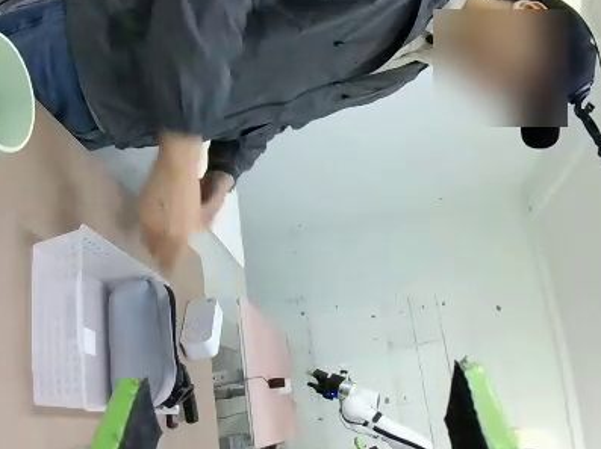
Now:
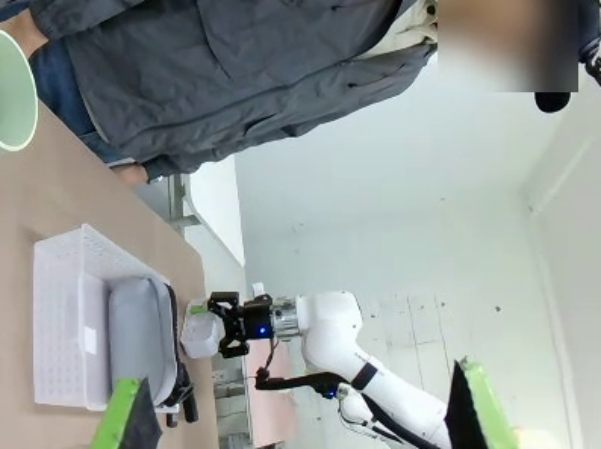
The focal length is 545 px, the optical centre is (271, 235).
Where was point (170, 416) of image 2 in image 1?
[170, 417]
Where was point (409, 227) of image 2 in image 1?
[409, 227]
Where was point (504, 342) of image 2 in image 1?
[505, 341]
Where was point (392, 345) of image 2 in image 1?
[393, 345]
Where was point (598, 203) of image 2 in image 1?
[598, 202]
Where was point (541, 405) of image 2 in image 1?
[541, 405]
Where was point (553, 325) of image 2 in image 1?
[553, 324]
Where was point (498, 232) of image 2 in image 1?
[498, 231]
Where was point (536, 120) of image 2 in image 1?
hidden
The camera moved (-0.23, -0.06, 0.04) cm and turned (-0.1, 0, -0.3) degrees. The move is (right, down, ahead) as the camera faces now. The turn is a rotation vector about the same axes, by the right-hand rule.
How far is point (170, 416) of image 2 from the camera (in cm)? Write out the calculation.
In image 1: (170, 417)
Lens distortion: too large to triangulate
Depth by eye ≈ 94.2 cm
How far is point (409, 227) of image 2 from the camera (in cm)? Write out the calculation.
In image 1: (409, 227)
Lens distortion: small
With the camera's turn undone = (409, 227) rotated by (0.1, 0, 0.3) degrees = (409, 227)
Parallax in x = 409 − 409 = 0 px, too small to triangulate
Depth by eye ≈ 389.0 cm
